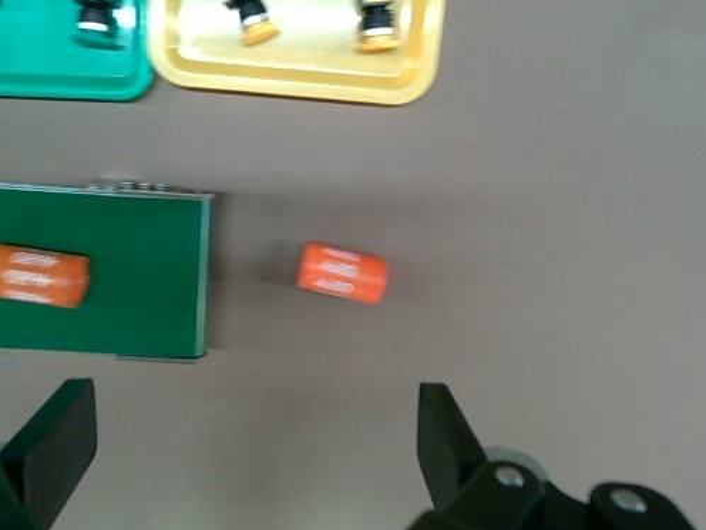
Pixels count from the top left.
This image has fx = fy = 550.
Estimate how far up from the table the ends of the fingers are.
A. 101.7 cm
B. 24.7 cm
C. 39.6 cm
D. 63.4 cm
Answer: C
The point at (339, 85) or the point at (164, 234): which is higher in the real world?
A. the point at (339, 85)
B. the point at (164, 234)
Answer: B
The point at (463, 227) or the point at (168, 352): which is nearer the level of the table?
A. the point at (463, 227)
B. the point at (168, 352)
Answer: A
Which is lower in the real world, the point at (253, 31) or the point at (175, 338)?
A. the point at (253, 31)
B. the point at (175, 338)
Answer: A
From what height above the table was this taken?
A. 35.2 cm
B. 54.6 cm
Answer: B
